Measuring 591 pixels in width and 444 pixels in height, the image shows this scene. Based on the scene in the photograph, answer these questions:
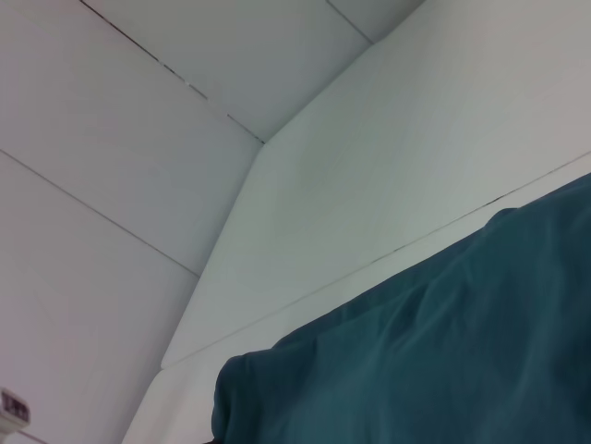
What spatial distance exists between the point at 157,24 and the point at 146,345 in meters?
0.683

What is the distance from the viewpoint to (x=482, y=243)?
427 mm

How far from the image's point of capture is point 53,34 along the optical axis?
3.786 feet

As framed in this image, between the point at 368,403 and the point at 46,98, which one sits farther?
the point at 46,98

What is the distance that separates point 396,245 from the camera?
55.3cm

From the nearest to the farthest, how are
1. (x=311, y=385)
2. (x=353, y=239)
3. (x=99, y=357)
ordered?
(x=311, y=385) < (x=353, y=239) < (x=99, y=357)

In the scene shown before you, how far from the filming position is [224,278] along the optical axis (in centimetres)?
96.2

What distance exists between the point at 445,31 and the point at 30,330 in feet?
2.548

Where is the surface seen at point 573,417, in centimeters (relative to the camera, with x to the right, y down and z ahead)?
(13.9, 9.8, 28.8)

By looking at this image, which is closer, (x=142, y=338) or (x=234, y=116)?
(x=142, y=338)

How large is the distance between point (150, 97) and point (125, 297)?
0.466m

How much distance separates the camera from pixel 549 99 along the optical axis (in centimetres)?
48.7

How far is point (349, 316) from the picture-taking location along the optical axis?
0.544 meters

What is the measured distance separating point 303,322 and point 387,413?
8.65 inches

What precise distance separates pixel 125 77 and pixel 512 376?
1091 millimetres

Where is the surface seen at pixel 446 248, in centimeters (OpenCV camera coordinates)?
(12.4, 2.0, 47.9)

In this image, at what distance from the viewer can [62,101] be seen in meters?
1.105

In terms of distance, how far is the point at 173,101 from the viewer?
126.0 centimetres

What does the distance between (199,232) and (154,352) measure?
0.265 m

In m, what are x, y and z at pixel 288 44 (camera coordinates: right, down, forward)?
(-0.025, -0.363, 1.136)

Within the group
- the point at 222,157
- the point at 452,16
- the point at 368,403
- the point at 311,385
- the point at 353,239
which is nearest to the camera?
the point at 368,403

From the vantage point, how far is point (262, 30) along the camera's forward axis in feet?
3.717

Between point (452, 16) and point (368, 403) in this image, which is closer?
point (368, 403)
